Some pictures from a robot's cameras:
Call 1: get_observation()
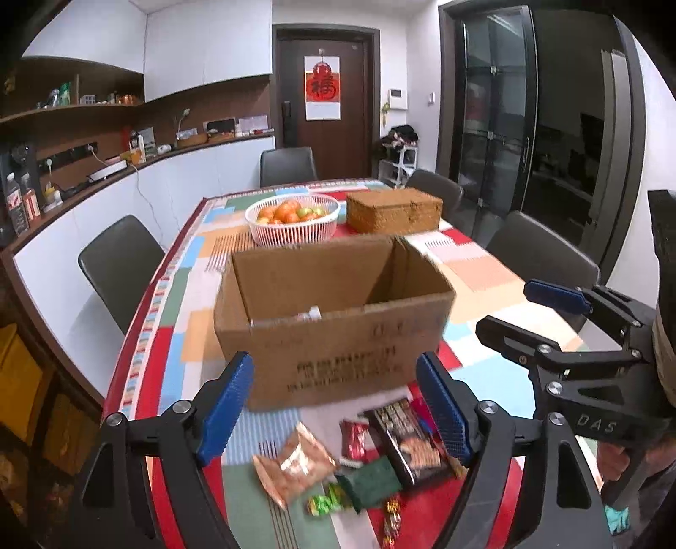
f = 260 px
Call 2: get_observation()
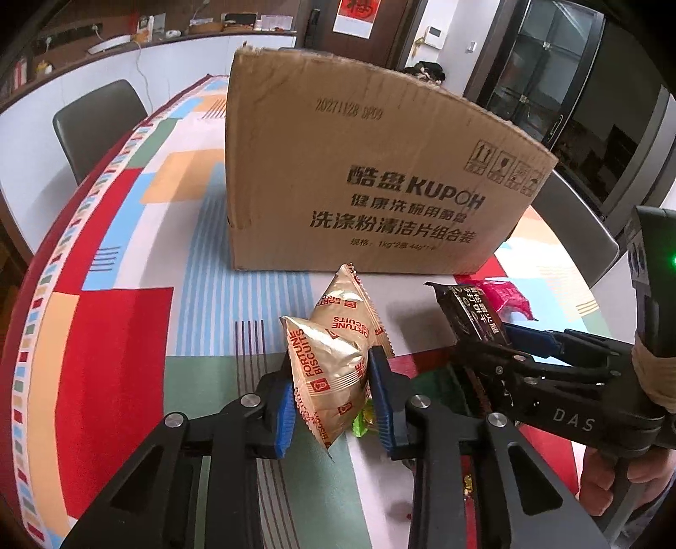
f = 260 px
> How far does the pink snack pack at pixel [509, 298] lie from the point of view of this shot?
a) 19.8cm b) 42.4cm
a)
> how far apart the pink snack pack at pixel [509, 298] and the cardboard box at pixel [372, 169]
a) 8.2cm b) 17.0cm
b)
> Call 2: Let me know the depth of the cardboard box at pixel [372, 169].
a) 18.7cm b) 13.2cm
b)
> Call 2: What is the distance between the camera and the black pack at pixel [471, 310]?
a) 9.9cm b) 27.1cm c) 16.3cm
c)
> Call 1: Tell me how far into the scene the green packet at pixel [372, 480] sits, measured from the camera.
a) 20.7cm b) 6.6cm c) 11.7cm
a)
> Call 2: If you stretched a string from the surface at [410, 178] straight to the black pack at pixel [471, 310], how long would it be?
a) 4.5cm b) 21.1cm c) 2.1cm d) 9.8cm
d)
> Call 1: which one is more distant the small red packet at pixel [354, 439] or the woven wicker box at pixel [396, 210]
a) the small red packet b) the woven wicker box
b)
